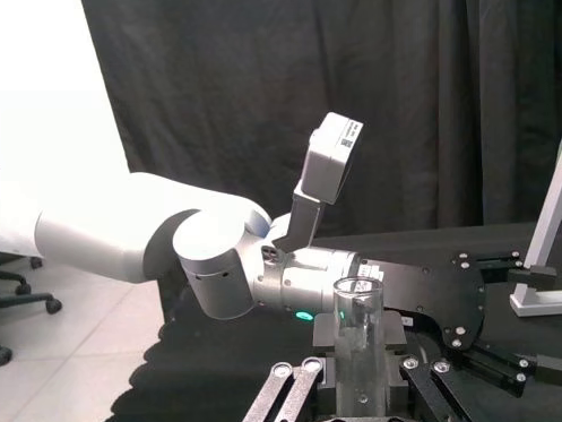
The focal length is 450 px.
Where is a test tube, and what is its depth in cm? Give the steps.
Location: (357, 326)
Endpoints: (335, 347), (385, 346)
Size in the image = sqrt((385 - 335)^2 + (347 - 346)^2) = 50 px
Actual size ≈ 1.6 cm
Depth = focal length * actual size / size in the image = 450 * 1.6 / 50 = 14.4 cm
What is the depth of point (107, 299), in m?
2.02
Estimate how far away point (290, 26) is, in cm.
114.8
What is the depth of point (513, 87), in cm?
78.4
